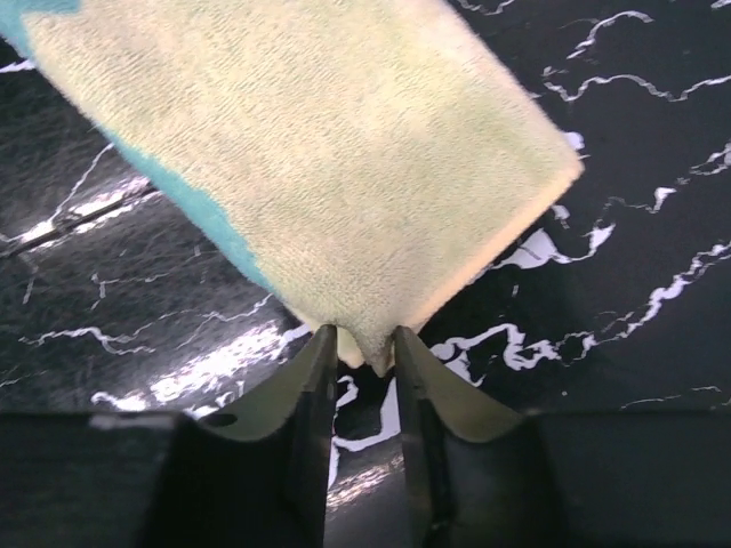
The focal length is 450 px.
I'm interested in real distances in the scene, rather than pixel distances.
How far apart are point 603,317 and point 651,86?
0.10 m

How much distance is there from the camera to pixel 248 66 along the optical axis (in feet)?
0.50

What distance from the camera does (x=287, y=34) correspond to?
15.5 centimetres

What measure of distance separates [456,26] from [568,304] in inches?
4.61

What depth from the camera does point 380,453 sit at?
7.18 inches

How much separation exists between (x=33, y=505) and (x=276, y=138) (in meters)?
0.14

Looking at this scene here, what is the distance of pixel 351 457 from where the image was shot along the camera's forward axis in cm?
18.1

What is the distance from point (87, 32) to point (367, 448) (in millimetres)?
178

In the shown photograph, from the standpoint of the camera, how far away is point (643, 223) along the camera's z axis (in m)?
0.19

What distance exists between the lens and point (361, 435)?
182mm

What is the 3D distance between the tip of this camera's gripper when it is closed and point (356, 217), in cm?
4.2

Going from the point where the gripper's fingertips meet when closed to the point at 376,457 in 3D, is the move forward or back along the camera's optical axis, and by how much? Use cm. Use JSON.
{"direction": "forward", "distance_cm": 3.3}

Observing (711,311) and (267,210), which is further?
(711,311)

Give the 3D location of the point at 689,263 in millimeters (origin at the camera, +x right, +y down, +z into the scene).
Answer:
(139, -7, 193)

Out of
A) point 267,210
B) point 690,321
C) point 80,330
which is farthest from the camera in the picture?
point 690,321

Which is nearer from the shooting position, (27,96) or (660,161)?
(27,96)

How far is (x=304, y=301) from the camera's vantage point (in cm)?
15.4

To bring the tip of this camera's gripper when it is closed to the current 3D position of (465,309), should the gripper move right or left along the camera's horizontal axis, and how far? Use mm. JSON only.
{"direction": "right", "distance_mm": 41}

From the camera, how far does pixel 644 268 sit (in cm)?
19.1

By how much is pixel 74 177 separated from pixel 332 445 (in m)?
0.15

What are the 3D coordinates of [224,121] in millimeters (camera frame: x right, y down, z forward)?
(-50, -54, 152)

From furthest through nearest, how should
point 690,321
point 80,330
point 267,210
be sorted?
point 690,321, point 80,330, point 267,210

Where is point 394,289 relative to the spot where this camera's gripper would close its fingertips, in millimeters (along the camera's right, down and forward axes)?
(10, -16, 10)

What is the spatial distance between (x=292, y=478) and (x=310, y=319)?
3.41 inches

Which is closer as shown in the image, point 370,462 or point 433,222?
point 433,222

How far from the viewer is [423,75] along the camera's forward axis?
0.15 meters

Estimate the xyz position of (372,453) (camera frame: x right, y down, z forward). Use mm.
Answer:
(1, 71, 182)
